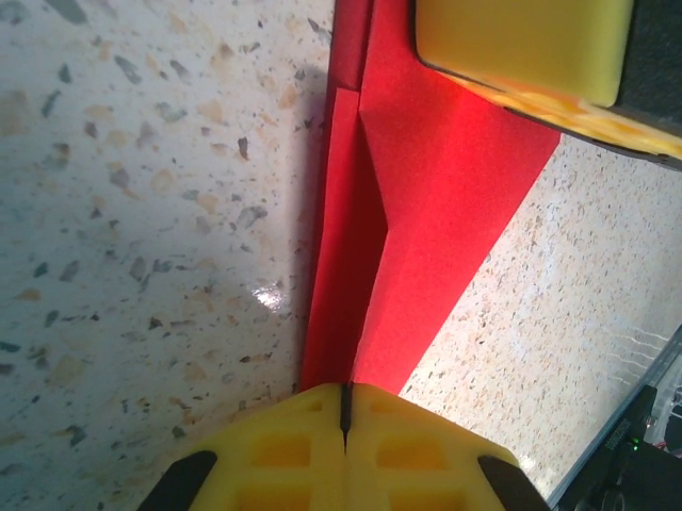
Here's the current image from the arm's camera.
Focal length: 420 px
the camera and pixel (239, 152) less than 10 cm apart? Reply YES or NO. YES
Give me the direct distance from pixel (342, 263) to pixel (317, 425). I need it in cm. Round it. 3 cm
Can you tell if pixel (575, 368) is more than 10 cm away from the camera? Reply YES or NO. YES
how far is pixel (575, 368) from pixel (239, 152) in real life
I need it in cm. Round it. 24 cm
